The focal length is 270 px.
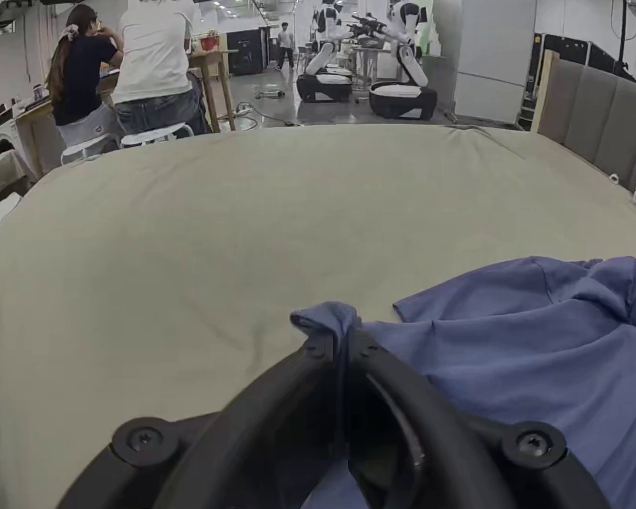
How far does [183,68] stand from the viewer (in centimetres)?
88.4

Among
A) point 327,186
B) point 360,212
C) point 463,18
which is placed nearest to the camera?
point 360,212

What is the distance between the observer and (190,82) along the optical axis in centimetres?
95.8

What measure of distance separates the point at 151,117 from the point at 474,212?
118.3 cm

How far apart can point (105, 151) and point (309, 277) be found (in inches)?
55.52

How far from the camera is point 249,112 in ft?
8.944

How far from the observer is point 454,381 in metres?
0.179

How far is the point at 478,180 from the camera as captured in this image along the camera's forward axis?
1.571 feet

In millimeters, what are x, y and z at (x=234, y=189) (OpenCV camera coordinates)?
(-152, -115, 466)

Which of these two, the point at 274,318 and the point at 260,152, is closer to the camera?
the point at 274,318

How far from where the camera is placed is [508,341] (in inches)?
8.23

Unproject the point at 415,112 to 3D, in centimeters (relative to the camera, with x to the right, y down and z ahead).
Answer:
(98.4, -141.8, 235.7)

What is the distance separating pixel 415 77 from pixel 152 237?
287.4 cm

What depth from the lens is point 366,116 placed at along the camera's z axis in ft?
8.241

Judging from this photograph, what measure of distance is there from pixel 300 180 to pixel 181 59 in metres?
0.952

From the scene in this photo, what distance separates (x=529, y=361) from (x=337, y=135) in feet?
2.204

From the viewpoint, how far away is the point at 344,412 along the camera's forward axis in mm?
95

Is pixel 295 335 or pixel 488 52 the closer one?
pixel 295 335

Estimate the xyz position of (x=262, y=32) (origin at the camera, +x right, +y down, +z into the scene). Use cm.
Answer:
(-149.6, -536.4, 503.9)

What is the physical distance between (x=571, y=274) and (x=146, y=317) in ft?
1.695

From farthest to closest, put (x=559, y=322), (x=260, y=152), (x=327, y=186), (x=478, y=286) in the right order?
1. (x=260, y=152)
2. (x=327, y=186)
3. (x=478, y=286)
4. (x=559, y=322)

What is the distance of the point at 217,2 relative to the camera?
4.530m

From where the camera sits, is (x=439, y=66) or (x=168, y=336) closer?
(x=168, y=336)
